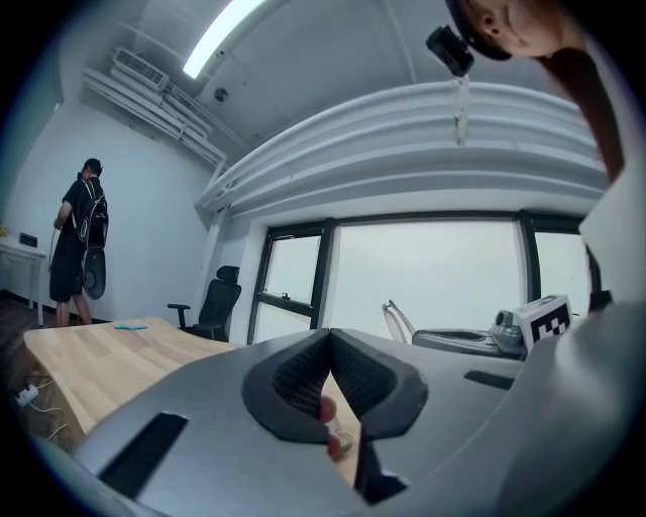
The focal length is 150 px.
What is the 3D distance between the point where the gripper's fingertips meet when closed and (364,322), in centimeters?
120.1

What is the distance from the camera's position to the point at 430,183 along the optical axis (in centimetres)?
82.0

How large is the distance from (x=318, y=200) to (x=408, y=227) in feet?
2.585

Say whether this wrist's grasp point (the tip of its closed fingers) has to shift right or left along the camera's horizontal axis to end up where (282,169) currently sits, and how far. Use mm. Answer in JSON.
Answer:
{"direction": "left", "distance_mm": 360}

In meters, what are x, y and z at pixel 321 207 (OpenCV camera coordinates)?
(-0.037, -0.427, 1.253)

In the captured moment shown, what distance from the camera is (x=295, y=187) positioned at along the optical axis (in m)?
1.392

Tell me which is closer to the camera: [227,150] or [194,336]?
[194,336]

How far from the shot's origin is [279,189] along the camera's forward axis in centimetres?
146.5

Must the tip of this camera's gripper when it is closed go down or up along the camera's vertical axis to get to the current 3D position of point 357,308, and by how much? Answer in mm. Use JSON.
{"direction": "down", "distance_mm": 371}

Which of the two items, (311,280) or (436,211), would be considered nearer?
(436,211)

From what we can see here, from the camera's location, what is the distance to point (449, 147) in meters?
0.671

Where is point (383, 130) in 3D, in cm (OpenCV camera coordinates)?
(32.6, -72.8, 69.2)

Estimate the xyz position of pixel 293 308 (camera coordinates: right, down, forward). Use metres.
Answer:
(-0.323, 0.503, 1.447)

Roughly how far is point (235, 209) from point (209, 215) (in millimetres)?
587

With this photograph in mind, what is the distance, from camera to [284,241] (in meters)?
1.787

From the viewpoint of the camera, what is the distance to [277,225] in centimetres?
183.7

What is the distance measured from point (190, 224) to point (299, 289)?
198.4 centimetres

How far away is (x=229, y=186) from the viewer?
1.906 metres

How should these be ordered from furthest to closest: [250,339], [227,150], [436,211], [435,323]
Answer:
[227,150] → [250,339] → [436,211] → [435,323]

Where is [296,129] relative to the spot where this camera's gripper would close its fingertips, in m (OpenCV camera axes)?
(-0.188, -0.834, 0.648)

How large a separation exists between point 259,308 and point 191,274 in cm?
129.9

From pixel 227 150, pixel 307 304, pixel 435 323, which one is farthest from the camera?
pixel 227 150

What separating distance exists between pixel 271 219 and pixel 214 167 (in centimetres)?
170.4

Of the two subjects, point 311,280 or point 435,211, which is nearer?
point 435,211

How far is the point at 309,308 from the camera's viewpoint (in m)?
1.336

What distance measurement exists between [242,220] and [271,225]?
16.18 inches

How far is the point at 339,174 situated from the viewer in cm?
114.8
